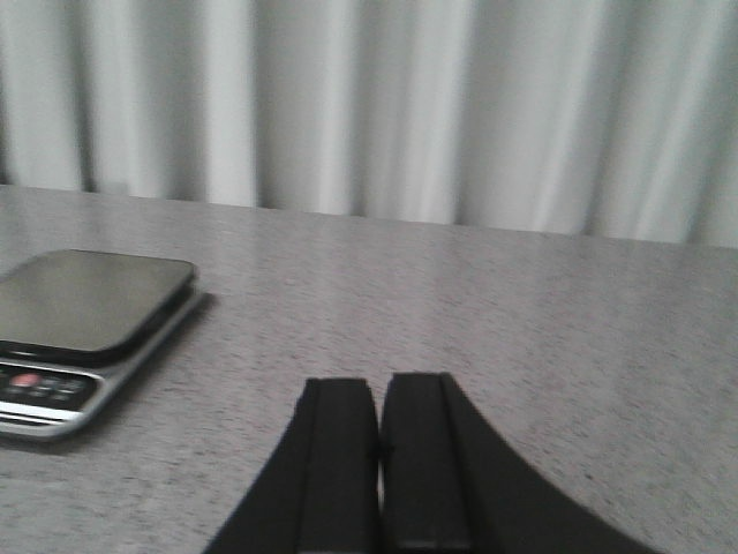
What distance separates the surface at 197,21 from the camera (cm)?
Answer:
Somewhere near 68.5 cm.
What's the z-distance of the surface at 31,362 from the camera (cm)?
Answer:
That's 36.4 cm.
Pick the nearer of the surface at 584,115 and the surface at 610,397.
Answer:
The surface at 610,397 is the nearer one.
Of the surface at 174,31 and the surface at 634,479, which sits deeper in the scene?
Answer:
Farther: the surface at 174,31
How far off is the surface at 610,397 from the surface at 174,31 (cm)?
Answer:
Around 62.1 cm, point to point.
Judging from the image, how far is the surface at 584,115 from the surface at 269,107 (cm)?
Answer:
approx 37.2 cm
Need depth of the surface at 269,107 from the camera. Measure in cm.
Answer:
Roughly 70.5 cm from the viewpoint.
